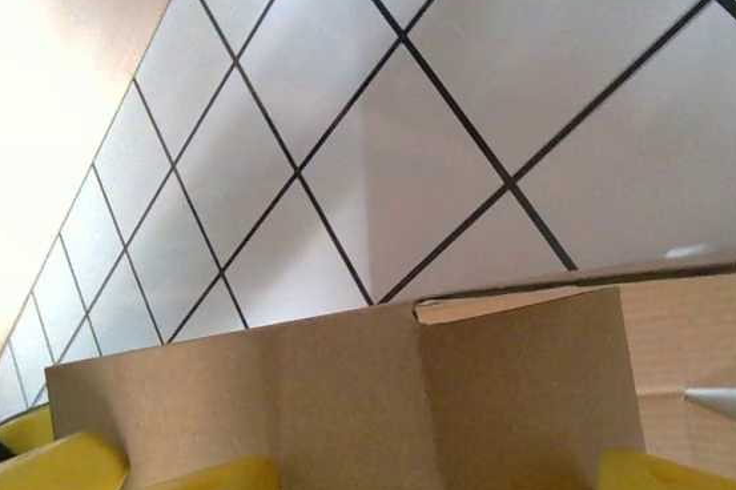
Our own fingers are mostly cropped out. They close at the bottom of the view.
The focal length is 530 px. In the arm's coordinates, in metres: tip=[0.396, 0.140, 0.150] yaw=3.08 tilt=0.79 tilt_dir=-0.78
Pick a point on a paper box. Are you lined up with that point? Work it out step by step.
Paper box: pixel (397, 445)
Going straight down, the gripper lands at: (433, 483)
Gap right in the picture ≈ 0.006 m, ignoring height (the point only appears left of the landing spot because of the viewpoint)
Gap up in the picture ≈ 0.011 m
Picture right, in the arm's axes = (cos(yaw), sin(yaw)) = (cos(3.08), sin(3.08)) = (-0.998, 0.062)
Picture up, in the arm's axes = (-sin(yaw), cos(yaw)) = (-0.062, -0.998)
Move = gap right × picture right + gap up × picture up = 0.006 × (-0.998, 0.062) + 0.011 × (-0.062, -0.998) = (-0.007, -0.011) m
New position = tip + move = (0.396, 0.140) + (-0.007, -0.011) = (0.389, 0.129) m
Length of the move = √((-0.007)² + (-0.011)²) = 0.013 m
Lined up (within 0.02 m)? 0.013 < 0.02, so yes
